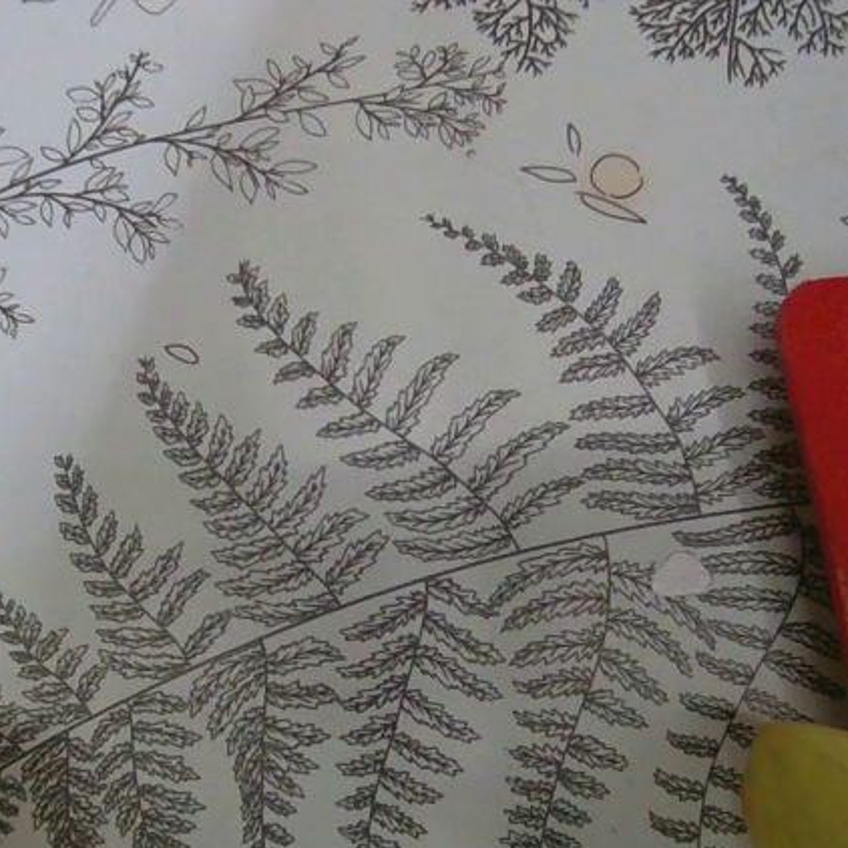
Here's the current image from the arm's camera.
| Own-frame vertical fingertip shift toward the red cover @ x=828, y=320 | up |
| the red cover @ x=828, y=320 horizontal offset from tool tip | right by 62mm |
